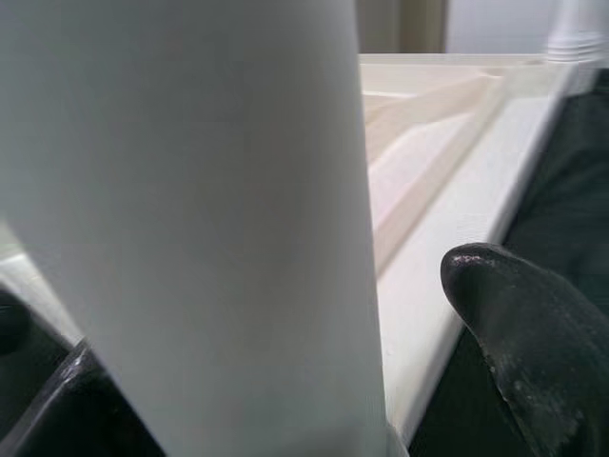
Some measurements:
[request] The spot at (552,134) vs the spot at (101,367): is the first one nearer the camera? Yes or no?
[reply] no
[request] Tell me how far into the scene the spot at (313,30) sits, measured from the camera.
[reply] 1.8 inches
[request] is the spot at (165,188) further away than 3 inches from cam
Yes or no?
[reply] no
